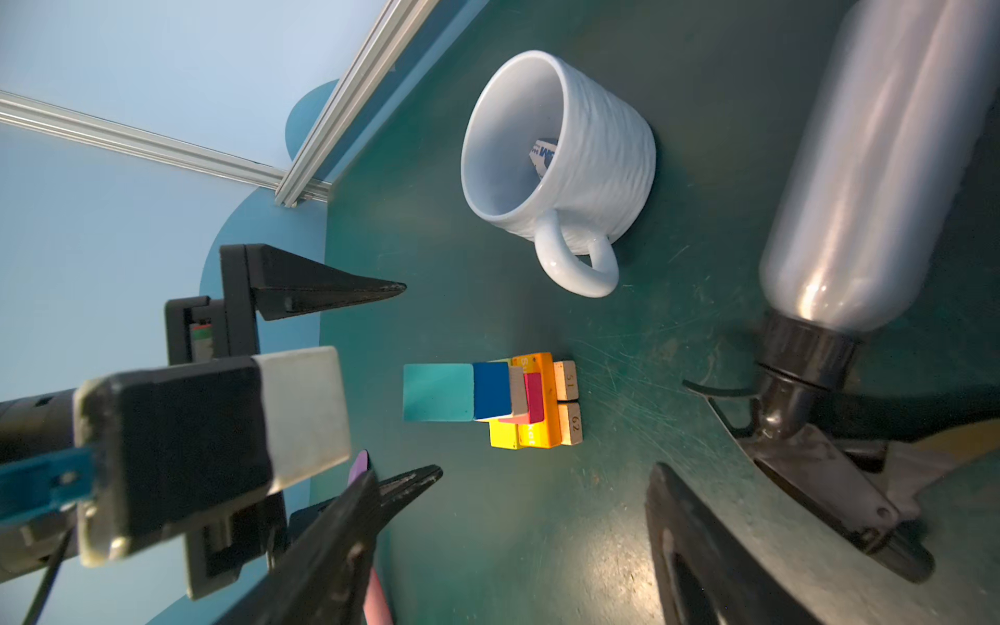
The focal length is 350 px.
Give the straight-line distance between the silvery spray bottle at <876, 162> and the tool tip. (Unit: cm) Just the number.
15.8
